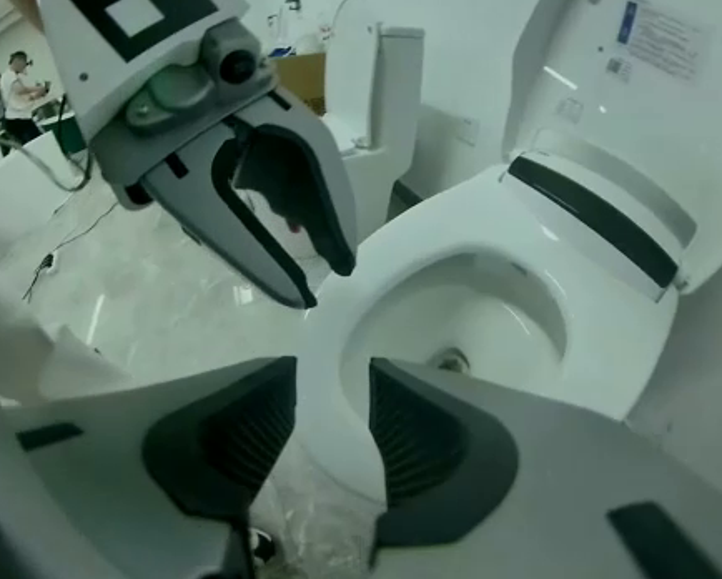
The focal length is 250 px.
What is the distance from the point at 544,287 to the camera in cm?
34.1

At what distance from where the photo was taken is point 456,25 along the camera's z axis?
474 mm

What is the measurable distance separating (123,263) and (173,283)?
1.192ft

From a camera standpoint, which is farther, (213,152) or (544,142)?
(544,142)

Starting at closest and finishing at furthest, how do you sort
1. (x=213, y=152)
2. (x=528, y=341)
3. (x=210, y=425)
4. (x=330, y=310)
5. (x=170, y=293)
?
(x=210, y=425) → (x=213, y=152) → (x=330, y=310) → (x=528, y=341) → (x=170, y=293)

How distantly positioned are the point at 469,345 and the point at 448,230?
0.853 ft

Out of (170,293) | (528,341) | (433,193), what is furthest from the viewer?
(433,193)

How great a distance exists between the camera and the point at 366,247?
0.37 m

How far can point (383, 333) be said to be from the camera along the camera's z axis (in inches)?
16.11

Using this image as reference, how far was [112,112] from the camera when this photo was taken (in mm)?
56

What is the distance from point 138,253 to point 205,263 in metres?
0.40

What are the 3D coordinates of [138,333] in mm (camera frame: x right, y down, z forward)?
(-755, 190, 688)

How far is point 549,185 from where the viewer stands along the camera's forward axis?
0.33 metres

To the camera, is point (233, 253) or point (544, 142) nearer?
point (233, 253)

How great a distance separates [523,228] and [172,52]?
0.45m

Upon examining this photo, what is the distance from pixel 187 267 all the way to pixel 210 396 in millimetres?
1018

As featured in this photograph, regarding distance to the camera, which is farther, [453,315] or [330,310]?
[453,315]

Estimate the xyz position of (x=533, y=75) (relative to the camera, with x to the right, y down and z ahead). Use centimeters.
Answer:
(31.9, -35.1, 29.8)

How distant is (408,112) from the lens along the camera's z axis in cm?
60.4

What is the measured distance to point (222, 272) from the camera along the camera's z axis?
84.5 cm

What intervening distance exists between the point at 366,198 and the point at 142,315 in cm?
91.5

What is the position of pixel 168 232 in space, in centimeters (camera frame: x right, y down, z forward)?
(-90.6, -23.9, 96.1)

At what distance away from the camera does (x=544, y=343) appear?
39.7 centimetres
